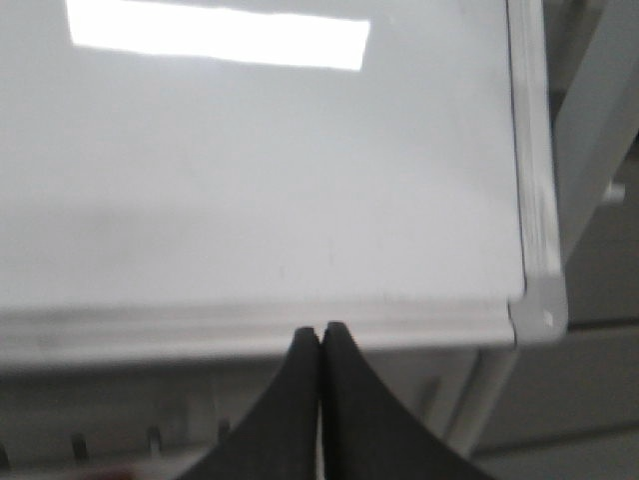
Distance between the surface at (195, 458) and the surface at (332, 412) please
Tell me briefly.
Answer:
Around 29.5 centimeters.
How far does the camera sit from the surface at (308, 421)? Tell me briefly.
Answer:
It's roughly 7.7 centimeters from the lens.
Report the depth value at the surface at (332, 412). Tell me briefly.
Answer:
About 8.8 centimeters from the camera.
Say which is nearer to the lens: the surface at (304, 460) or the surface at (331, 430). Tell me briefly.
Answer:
I'd say the surface at (304, 460).
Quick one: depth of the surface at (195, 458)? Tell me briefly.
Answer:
Approximately 34.0 centimeters.
